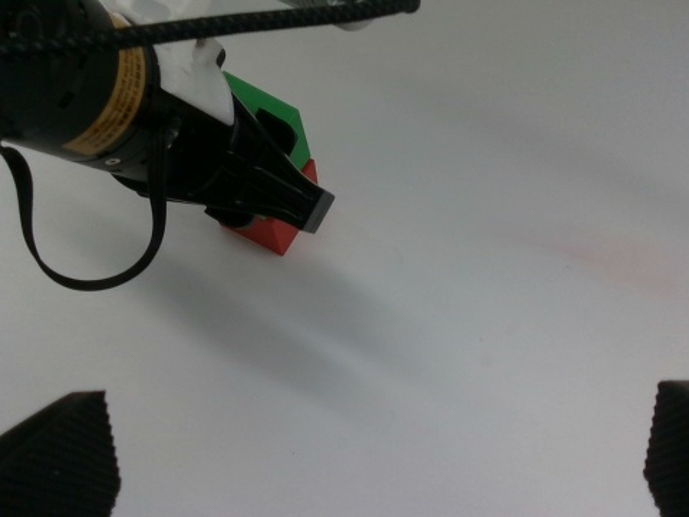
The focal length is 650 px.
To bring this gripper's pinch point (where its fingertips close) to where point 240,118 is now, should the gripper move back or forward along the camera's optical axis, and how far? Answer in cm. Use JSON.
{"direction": "forward", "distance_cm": 16.5}

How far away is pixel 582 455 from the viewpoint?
37.8cm

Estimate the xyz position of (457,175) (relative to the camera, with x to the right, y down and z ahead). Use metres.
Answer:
(0.078, -0.057, 0.446)

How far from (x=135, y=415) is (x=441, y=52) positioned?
33.0 cm

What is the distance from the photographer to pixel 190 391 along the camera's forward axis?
402mm

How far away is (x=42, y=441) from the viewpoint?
3.80 inches

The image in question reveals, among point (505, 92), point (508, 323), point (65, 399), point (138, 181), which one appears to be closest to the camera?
point (65, 399)

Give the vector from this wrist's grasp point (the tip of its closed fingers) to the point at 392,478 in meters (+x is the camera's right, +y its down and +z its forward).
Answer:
(0.018, 0.097, 0.260)

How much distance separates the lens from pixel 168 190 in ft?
0.940

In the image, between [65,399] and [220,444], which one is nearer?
[65,399]

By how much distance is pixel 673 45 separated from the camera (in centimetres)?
47.8

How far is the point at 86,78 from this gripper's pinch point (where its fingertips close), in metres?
0.160

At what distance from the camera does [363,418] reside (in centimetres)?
39.1

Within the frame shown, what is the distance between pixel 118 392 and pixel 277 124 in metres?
0.194

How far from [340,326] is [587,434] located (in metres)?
0.161

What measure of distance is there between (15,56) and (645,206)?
38.5 centimetres

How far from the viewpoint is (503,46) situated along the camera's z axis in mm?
486

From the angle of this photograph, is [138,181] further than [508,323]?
No

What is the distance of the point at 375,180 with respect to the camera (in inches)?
17.61

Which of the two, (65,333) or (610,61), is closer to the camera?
(65,333)

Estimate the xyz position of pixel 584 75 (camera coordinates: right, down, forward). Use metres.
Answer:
(0.176, -0.134, 0.472)

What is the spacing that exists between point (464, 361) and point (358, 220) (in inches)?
4.58

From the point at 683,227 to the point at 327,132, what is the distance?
0.816ft

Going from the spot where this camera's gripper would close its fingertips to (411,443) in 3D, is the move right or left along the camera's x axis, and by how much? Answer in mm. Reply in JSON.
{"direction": "right", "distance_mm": 30}

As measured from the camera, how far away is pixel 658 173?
0.441 metres

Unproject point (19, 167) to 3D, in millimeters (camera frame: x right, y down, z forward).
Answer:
(-153, -43, 312)

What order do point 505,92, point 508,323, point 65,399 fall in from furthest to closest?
point 505,92, point 508,323, point 65,399
